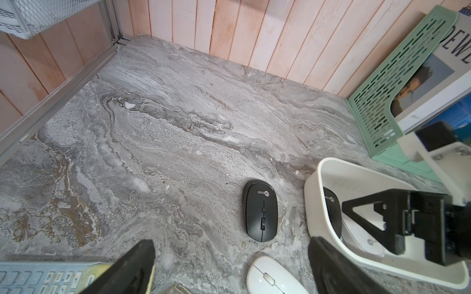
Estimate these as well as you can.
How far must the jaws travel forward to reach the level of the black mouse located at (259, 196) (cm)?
15 centimeters
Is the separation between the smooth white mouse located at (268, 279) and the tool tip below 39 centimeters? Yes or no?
Yes
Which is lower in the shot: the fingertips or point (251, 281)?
Point (251, 281)
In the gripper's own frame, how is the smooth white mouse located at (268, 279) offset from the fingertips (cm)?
5 centimeters to the right, then 17 centimeters down, then 7 centimeters forward
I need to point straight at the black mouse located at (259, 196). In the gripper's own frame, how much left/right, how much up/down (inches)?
2 inches to the right, then 4 inches down
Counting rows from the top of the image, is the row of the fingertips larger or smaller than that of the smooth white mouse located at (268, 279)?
Smaller
